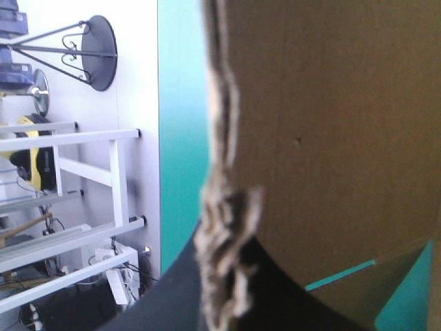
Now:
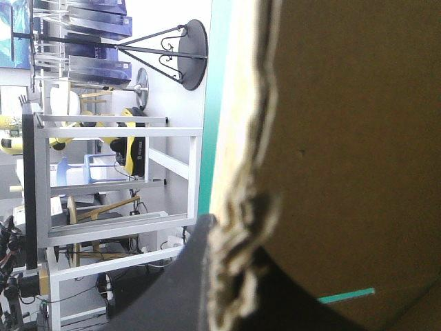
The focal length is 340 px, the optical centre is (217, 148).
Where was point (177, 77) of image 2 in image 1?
[84, 77]
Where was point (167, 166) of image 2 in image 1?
[84, 175]
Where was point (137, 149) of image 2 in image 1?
[43, 160]
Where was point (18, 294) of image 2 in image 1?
out of view
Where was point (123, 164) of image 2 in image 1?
[28, 179]
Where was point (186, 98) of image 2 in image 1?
[97, 100]
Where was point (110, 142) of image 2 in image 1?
[10, 156]
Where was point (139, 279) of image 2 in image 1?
[68, 300]
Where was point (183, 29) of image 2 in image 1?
[85, 25]
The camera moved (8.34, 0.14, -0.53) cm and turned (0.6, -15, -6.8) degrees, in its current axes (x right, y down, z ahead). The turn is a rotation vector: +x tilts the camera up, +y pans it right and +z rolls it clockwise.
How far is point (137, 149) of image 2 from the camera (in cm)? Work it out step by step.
Same point in image 1: (43, 160)
Lens distortion: small
With the camera's turn undone = (43, 160) rotated by (-0.6, 15, 6.8) degrees = (144, 148)
Shift in x = 144 - 137 = 7 px, too small to triangulate
Estimated depth ≈ 330.9 cm
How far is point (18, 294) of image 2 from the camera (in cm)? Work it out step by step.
Same point in image 1: out of view, so can't triangulate
Estimated depth ≈ 172.5 cm
